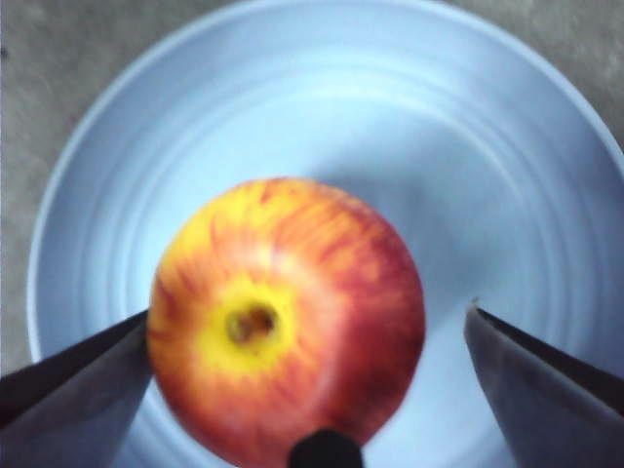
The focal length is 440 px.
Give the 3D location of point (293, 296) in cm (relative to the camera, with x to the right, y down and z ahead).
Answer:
(-0.6, 1.4, 9.5)

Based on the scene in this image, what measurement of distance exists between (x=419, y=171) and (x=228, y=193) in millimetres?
86

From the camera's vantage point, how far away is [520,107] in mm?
163

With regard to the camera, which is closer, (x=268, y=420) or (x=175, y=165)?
(x=268, y=420)

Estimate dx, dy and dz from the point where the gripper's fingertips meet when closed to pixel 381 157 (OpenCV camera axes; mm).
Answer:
(24, -55, 35)

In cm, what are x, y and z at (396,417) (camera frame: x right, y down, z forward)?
(2.9, 7.0, 16.6)

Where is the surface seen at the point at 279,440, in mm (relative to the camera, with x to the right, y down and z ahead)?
(-9, 44, 94)

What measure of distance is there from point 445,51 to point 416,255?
7.8 centimetres

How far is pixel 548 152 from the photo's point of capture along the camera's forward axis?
162mm

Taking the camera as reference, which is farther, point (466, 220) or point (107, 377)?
point (466, 220)

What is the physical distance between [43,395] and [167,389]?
0.027 metres

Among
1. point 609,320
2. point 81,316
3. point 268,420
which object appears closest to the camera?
point 268,420

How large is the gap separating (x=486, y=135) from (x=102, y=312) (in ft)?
0.543

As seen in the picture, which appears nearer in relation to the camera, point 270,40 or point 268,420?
point 268,420

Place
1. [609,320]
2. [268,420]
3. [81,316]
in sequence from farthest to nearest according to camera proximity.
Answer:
[81,316] > [609,320] > [268,420]

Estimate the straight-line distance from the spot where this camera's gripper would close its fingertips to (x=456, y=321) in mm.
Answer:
60

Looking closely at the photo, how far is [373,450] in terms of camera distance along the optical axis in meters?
0.166

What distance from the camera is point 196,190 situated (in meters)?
0.177

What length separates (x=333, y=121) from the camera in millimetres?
171

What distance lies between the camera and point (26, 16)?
183 millimetres

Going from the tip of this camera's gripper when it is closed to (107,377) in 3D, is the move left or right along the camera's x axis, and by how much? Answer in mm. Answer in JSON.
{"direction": "left", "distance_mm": 47}

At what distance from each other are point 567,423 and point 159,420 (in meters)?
0.144

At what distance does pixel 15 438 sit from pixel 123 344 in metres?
0.032

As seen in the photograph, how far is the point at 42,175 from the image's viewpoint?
7.20 inches

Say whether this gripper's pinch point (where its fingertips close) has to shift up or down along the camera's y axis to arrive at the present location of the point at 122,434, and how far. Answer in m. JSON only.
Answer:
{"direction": "down", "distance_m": 0.023}

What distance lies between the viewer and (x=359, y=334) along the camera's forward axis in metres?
0.095

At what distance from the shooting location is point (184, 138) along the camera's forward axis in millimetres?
177
